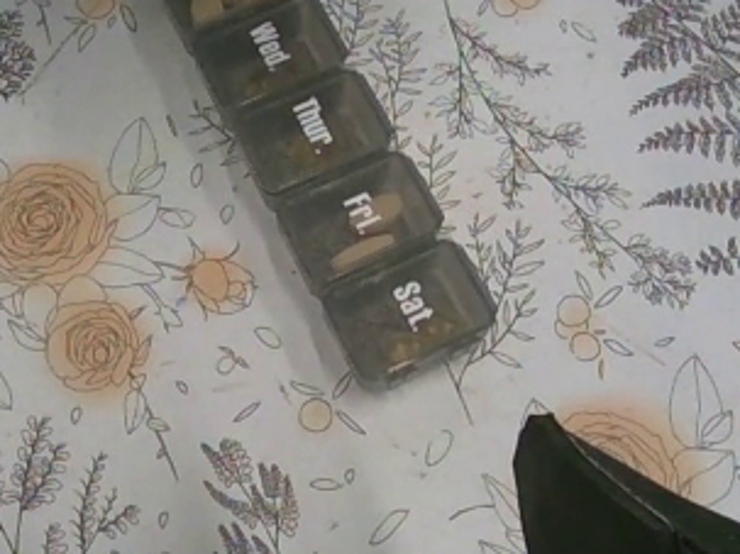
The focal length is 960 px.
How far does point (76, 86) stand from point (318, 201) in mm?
92

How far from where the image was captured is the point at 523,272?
10.86 inches

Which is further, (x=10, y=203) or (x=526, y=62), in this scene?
(x=526, y=62)

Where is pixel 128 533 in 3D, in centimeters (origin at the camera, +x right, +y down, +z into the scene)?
(-6.3, 6.7, 24.2)

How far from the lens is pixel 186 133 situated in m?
0.286

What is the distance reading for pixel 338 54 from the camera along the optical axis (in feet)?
0.874

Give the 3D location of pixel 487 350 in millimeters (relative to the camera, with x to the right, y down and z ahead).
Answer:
(31, 20, 267)

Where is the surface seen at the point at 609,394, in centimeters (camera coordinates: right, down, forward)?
(6.3, 3.2, 26.4)

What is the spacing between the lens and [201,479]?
9.79 inches

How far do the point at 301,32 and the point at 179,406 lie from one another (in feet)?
0.355

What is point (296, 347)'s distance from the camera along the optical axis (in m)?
0.264

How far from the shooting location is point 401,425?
0.257 meters

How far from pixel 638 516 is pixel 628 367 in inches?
6.48

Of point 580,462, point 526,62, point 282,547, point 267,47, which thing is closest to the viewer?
point 580,462

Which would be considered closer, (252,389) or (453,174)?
(252,389)

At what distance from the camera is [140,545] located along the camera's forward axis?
0.792ft

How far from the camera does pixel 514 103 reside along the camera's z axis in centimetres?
29.6

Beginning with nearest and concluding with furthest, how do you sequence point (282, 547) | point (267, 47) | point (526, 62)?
point (282, 547)
point (267, 47)
point (526, 62)

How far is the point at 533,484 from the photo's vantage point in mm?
146

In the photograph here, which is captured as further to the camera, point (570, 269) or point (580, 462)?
point (570, 269)

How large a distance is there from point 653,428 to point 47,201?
0.594ft

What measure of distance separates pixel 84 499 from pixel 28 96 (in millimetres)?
126

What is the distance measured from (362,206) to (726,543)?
0.538ft
